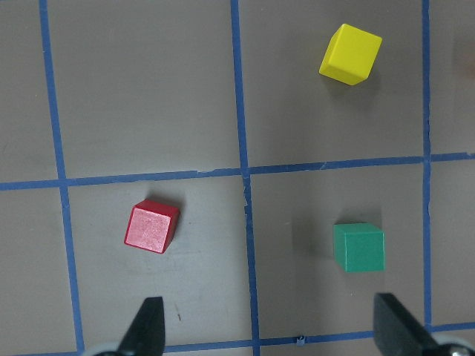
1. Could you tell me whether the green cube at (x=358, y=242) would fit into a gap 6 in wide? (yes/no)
yes
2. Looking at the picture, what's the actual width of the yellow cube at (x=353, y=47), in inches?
about 2.2 in
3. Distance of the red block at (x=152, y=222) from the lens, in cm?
about 40.9 cm
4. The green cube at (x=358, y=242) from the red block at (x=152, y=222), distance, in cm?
about 24.9 cm
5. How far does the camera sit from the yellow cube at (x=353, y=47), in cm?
about 39.1 cm
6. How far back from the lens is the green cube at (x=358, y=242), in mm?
about 415 mm
